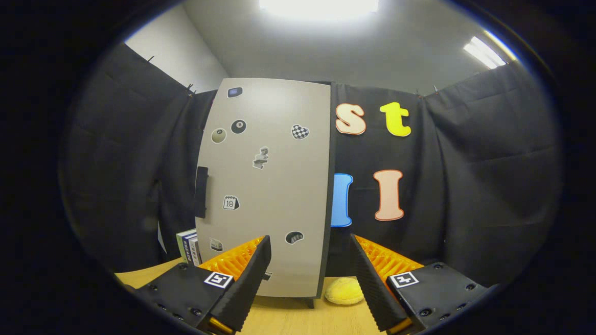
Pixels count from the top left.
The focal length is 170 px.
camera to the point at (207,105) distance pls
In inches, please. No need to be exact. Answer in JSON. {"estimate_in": 40}
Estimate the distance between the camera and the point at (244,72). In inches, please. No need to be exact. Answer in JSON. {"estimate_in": 82}
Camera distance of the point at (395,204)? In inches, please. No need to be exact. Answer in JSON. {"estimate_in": 29}
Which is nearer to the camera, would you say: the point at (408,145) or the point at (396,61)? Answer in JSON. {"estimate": "point at (408,145)"}
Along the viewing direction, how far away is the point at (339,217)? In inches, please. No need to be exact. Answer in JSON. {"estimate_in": 30}
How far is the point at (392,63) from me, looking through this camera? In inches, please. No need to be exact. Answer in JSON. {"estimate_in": 55}
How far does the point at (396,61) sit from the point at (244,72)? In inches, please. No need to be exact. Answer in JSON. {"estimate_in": 84}
